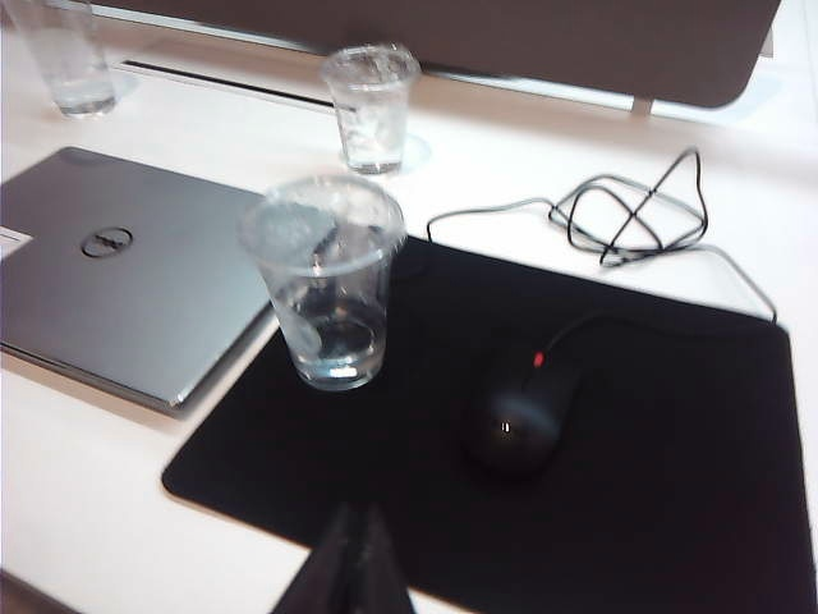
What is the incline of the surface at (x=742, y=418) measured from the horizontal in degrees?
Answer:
~0 degrees
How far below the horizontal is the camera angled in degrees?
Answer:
~44 degrees
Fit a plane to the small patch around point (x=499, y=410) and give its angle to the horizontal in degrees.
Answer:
~12 degrees
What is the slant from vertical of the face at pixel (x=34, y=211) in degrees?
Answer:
~89 degrees
